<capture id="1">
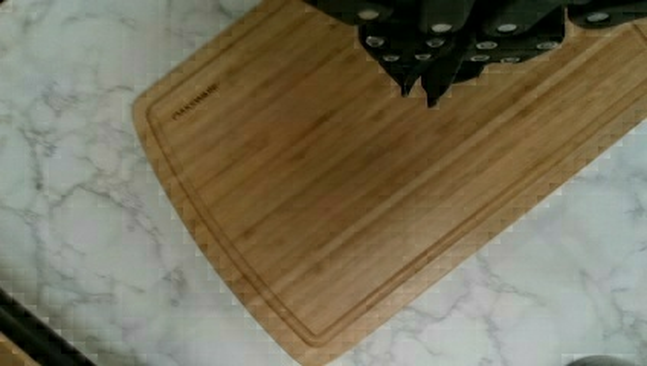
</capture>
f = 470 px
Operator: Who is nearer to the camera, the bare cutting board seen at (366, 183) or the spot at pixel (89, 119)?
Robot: the bare cutting board seen at (366, 183)
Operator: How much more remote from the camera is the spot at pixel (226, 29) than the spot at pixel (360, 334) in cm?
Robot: 6.7cm
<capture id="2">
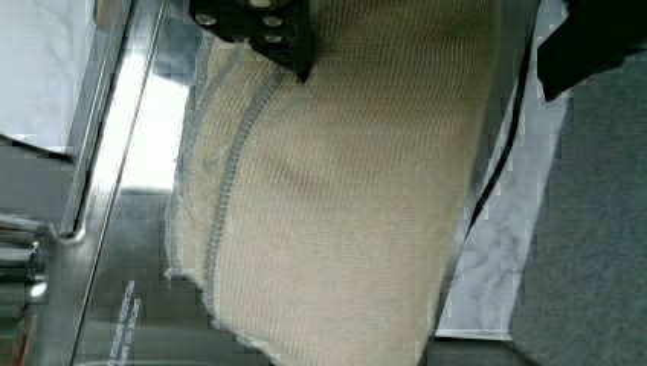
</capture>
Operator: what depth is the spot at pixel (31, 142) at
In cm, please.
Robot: 36.4cm
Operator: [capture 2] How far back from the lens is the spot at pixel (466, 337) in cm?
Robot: 51.6cm
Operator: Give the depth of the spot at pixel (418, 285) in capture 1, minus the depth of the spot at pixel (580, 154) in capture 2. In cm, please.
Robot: -8.9cm
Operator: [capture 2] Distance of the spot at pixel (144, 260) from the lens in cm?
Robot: 20.1cm
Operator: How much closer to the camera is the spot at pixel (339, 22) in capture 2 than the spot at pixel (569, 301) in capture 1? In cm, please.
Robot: 21.9cm
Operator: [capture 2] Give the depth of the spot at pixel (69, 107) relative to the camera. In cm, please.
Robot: 36.7cm
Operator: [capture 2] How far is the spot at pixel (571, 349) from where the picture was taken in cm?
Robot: 44.4cm
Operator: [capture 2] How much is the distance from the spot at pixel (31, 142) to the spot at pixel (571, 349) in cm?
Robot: 50.1cm
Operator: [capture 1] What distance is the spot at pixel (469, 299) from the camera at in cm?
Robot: 39.2cm
